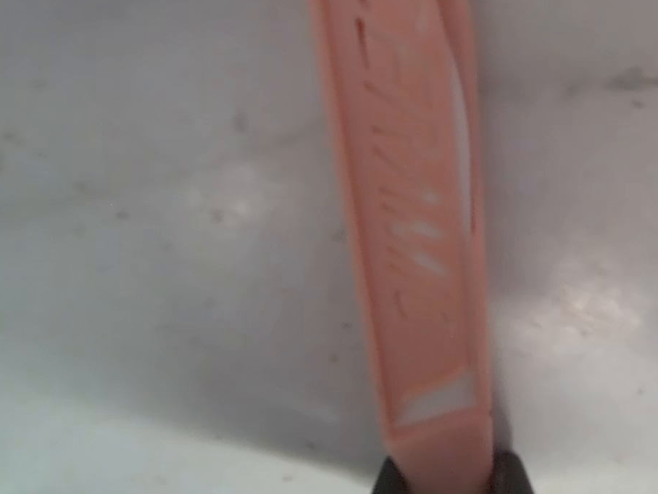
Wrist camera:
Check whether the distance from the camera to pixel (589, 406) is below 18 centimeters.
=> yes
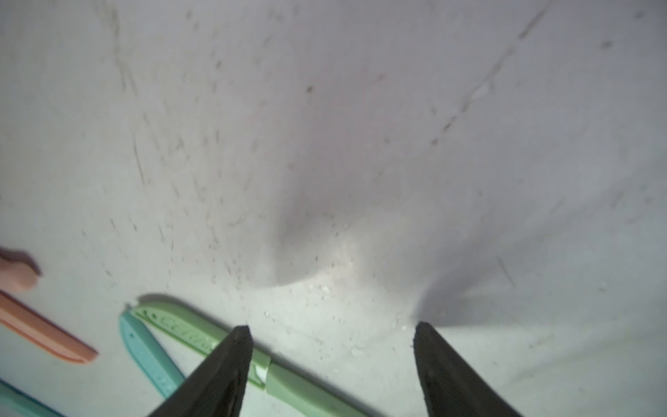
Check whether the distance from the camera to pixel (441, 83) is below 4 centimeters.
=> no
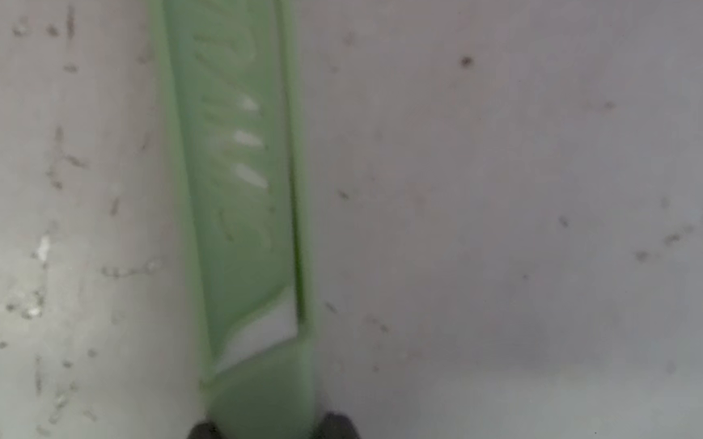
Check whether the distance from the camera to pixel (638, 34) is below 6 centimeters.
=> no
